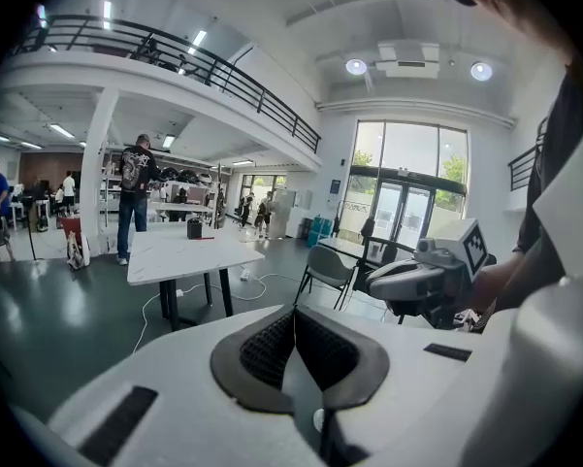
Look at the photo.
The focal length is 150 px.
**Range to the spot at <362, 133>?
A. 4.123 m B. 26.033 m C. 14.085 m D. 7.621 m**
A. 4.123 m

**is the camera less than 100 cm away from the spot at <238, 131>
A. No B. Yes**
A. No

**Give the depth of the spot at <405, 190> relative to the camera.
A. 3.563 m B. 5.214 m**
A. 3.563 m

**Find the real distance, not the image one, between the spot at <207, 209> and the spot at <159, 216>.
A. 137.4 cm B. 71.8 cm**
A. 137.4 cm

